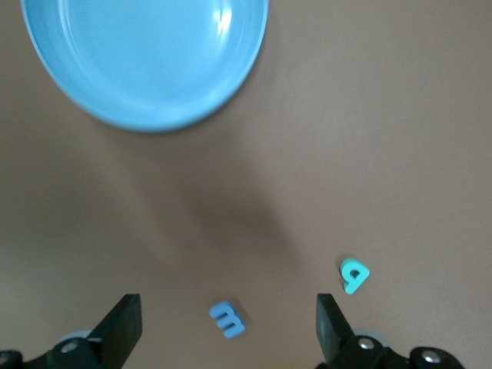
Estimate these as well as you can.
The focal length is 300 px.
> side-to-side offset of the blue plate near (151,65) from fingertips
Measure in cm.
I'd say 7.5 centimetres left.
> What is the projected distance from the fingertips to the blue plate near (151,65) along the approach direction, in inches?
4.3 inches from the fingertips.
